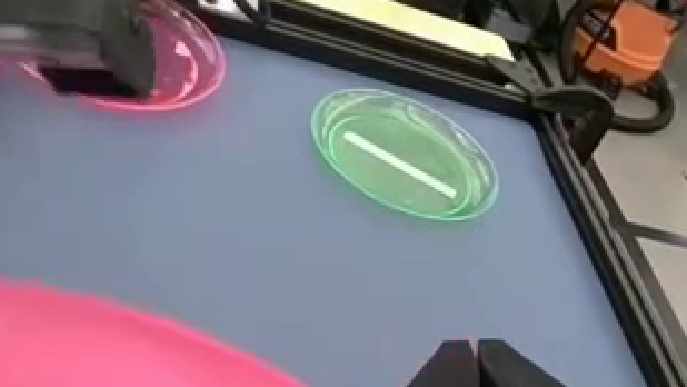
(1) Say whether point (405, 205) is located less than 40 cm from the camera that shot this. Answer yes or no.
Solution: No
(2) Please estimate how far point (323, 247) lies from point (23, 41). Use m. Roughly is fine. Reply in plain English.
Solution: The straight-line distance between point (323, 247) and point (23, 41) is 0.31 m.
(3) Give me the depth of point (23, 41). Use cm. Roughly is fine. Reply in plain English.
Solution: The range from the camera to point (23, 41) is 16 cm.
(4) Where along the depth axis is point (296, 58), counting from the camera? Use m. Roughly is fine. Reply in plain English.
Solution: From where the picture was taken, point (296, 58) is about 0.63 m away.
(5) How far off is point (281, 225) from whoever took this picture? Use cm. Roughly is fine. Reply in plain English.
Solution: Point (281, 225) sits 46 cm from the camera.
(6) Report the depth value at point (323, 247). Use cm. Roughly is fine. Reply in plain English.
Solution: Point (323, 247) is at a depth of 46 cm.
